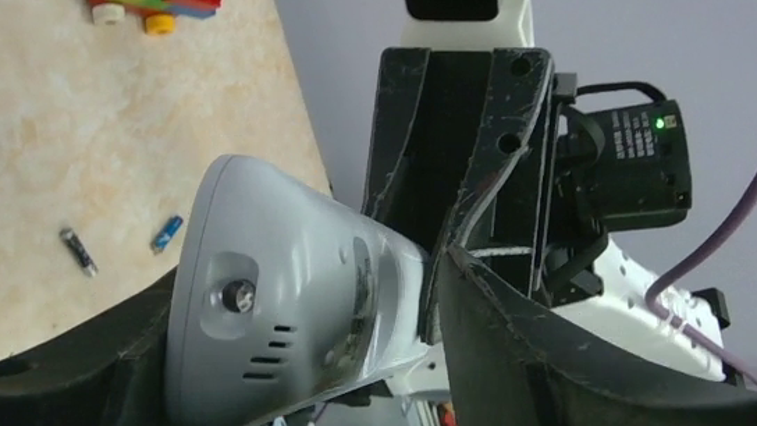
1. Which side of the remote control @ [274, 252], left or right as the camera sees it, would you poke so that it slides farther from the black battery @ [78, 252]?
A: right
B: left
B: left
2. If you stood where the camera is, facing the same way, which way, right or left, would you turn your head to look straight at the blue battery @ [167, 234]?
A: right
B: left
B: left
3. If a sensor reports each object's distance from the lens in meters, which reading would be higher, the remote control @ [274, 252] or the black battery @ [78, 252]?
A: the black battery
B: the remote control
A: the black battery
4. A time-of-flight sensor at the camera times light round trips. Which gives the shorter round trip: the black battery @ [78, 252] or the remote control @ [274, 252]?
A: the black battery
B: the remote control
B: the remote control
5. In a horizontally mirrored copy of this shot, the black battery @ [78, 252] sits on which side of the remote control @ [274, 252], left or right?
A: right
B: left
A: right
